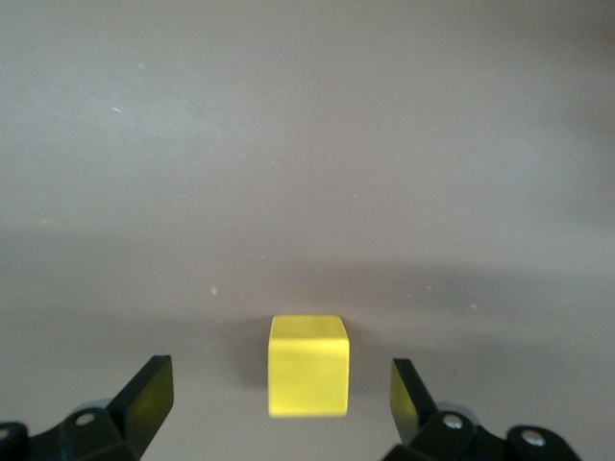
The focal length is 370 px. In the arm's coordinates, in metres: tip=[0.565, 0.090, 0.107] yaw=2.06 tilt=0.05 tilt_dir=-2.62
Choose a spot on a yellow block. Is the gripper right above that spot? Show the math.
Yellow block: at (308, 345)
Where the gripper would land: (294, 303)
Offset right in the image: about 0.011 m
Offset up in the image: about -0.014 m
Image right, in the arm's axes = (cos(yaw), sin(yaw)) = (cos(2.06), sin(2.06)) = (-0.470, 0.883)
Image up, in the arm's axes = (-sin(yaw), cos(yaw)) = (-0.883, -0.470)
Move = offset right * image right + offset up * image up = 0.011 * (-0.470, 0.883) + (-0.014) * (-0.883, -0.470) = (0.007, 0.016) m
New position = tip + move = (0.565, 0.090) + (0.007, 0.016) = (0.572, 0.106) m
Distance to move = sqrt(0.007^2 + 0.016^2) = 0.017 m
Lined up (within 0.02 m)? 0.017 < 0.02, so yes
